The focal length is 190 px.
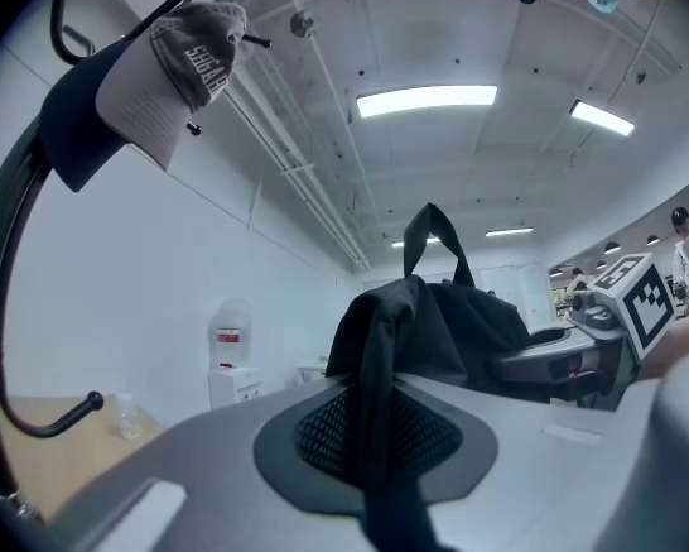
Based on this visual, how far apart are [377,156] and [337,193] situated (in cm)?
94.2

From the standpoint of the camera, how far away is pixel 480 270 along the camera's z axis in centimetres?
404.6

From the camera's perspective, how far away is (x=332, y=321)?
3.60 metres

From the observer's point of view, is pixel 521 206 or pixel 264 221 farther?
pixel 521 206

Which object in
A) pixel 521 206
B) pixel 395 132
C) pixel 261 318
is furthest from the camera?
pixel 521 206

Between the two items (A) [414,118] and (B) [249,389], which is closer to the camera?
(B) [249,389]

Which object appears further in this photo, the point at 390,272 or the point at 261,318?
the point at 390,272

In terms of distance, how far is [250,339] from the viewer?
1.36 meters

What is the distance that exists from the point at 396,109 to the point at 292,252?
2.03m

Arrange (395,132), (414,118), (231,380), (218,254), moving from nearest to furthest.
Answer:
1. (231,380)
2. (218,254)
3. (414,118)
4. (395,132)

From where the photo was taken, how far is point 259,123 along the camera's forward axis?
1311mm

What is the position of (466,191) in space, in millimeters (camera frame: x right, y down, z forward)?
(2483, -1797, 3298)

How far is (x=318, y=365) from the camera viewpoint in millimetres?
1840

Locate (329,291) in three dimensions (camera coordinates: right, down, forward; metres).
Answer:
(-0.281, 0.291, 3.656)

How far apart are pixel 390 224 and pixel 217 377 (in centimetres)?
433.2

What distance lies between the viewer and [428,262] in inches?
189.03

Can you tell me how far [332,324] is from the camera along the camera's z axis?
3.58 meters

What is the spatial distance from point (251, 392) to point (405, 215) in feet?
14.25

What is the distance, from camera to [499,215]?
3.75 metres

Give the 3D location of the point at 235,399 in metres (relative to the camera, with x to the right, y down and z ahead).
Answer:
(-0.753, 0.817, 1.068)

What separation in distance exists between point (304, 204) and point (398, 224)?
2.40 metres

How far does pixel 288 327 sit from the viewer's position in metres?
2.29

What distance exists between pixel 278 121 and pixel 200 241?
1160 mm
